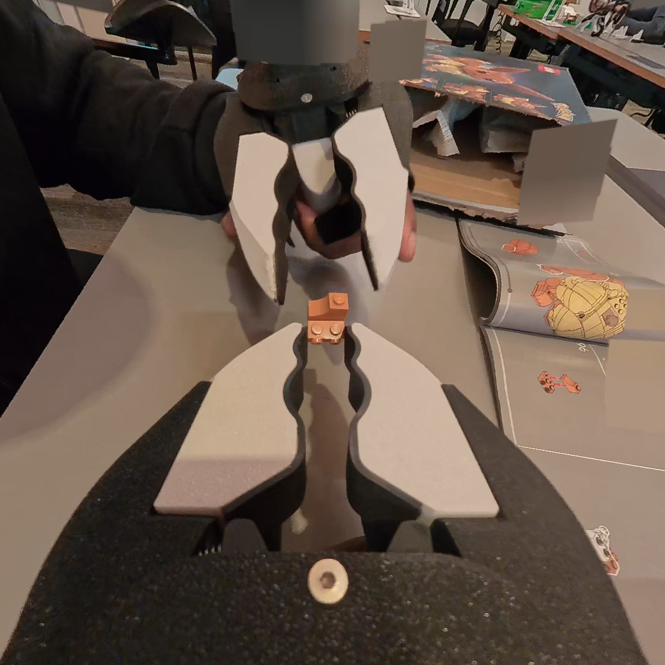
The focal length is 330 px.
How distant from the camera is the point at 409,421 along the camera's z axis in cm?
8.2

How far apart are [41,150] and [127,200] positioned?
1747 millimetres

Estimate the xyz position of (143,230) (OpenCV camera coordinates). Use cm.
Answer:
(-16.5, -8.7, 29.5)

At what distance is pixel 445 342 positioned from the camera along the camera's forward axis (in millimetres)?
245

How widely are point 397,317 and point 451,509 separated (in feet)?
0.664

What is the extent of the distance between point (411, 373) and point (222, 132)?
0.538 ft

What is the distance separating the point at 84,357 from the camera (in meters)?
0.205

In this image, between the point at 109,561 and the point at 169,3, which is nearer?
the point at 109,561

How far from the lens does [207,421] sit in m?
0.080

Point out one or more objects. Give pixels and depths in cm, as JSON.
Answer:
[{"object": "orange brick assembly", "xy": [327, 320], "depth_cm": 14.5}, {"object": "open instruction booklet", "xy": [574, 312], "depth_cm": 23.3}, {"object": "torn cardboard box", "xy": [488, 127], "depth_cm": 45.2}]

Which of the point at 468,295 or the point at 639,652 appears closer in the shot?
the point at 639,652

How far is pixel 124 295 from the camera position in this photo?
0.799ft

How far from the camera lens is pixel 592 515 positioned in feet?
0.564

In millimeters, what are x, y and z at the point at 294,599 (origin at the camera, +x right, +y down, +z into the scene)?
(-5, 39, 45)

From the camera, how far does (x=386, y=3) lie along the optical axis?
201.0 cm

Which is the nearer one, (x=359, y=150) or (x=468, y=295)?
(x=359, y=150)

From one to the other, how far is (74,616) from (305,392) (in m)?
0.162

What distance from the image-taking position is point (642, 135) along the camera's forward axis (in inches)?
23.65
